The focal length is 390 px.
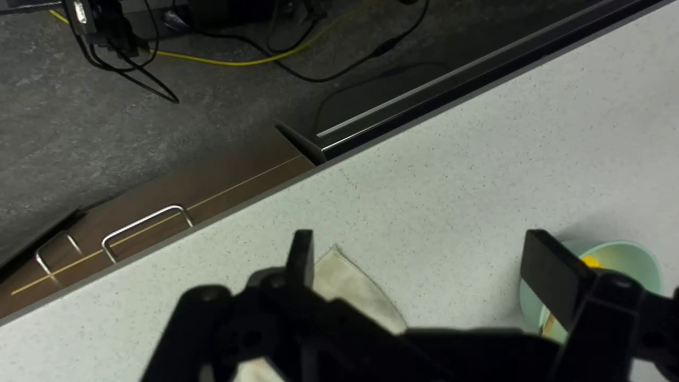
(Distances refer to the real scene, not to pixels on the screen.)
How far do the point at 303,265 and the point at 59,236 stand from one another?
0.96m

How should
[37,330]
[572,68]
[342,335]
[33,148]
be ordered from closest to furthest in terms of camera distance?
[342,335], [37,330], [572,68], [33,148]

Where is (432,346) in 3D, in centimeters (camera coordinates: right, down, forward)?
(2.1, 3.6, 9.1)

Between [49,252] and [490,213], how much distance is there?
0.81 metres

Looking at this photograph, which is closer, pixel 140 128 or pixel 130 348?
pixel 130 348

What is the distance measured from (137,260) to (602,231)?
1.906 feet

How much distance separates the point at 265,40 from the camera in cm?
130.6

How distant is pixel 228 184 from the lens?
65.5cm

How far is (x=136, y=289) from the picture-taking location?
0.42 metres

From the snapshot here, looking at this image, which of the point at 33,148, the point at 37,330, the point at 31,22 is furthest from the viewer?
the point at 33,148

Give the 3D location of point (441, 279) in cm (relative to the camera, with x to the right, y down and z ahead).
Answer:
(12.5, 10.9, 48.5)

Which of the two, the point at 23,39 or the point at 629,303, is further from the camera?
the point at 23,39

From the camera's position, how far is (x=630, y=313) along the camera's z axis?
9.3 cm

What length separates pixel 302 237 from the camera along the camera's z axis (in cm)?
14.7

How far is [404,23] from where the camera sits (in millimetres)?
1407

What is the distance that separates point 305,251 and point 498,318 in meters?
0.47

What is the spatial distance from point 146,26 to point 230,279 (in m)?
0.92

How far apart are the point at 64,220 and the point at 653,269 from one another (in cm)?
127.1

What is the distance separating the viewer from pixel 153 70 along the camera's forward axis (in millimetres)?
1286

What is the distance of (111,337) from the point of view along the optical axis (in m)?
0.43

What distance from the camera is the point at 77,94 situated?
4.151 feet

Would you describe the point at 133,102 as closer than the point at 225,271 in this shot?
No

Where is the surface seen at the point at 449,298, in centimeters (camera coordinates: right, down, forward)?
(13.8, 13.6, 49.4)
